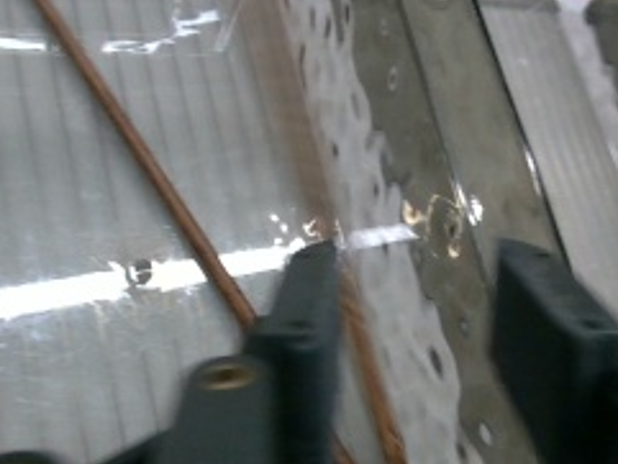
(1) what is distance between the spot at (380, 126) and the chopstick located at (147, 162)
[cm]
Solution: 8.1 cm
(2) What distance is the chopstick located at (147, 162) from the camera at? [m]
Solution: 0.199 m
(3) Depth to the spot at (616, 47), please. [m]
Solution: 0.302 m
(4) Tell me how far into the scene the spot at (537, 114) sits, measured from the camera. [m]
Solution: 0.286 m
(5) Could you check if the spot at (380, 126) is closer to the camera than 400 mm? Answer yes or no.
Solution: yes
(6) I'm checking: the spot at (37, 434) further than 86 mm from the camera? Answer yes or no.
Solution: yes
